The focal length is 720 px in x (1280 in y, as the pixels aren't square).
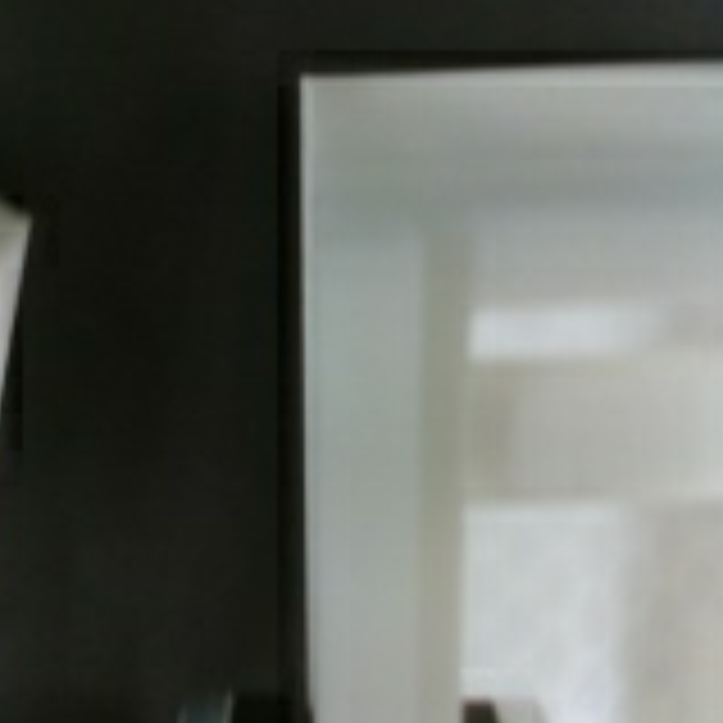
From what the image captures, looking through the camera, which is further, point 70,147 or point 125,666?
point 125,666

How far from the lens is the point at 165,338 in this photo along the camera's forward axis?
0.134 m

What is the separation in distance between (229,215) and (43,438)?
44mm

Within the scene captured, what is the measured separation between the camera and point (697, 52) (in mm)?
133

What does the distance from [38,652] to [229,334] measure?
5.6 cm

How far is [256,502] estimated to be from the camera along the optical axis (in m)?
0.142

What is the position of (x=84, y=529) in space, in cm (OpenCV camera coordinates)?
(-5.5, 1.9, 14.1)

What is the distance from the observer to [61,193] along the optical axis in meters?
0.127

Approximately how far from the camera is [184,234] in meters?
0.131

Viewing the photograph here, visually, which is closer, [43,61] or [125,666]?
[43,61]

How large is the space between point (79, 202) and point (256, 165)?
3.2 cm

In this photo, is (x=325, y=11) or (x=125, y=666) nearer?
(x=325, y=11)

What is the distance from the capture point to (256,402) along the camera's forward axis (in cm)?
13.8

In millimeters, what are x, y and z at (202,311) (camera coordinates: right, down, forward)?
(-30, -5, 134)

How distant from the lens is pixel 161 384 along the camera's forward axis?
0.446ft

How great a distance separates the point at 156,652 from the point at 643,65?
0.114m

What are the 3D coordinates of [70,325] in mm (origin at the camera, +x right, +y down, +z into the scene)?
(-55, -4, 132)

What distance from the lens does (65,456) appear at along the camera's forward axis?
137mm

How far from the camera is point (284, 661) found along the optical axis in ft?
0.470

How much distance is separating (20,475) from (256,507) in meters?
0.046

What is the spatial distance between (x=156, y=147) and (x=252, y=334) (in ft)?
0.085
